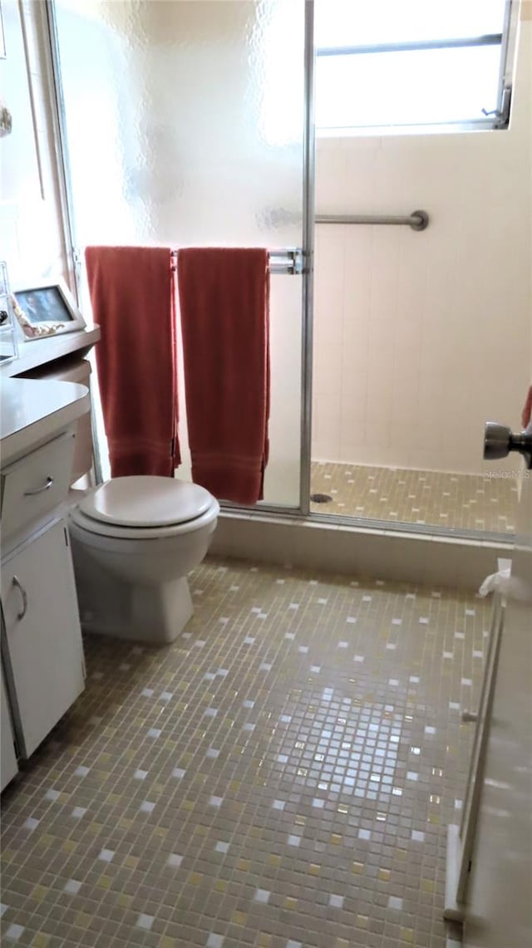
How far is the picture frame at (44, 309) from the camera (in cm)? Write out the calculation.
Edges: (14, 315), (76, 304)
True size ≈ 18.6 cm
Apparent size = √((76 - 14)² + (315 - 304)²) = 63 px
Focal length ≈ 760 px
Distance = focal length · true size / apparent size = 760 · 18.6 / 63 = 224.4 cm
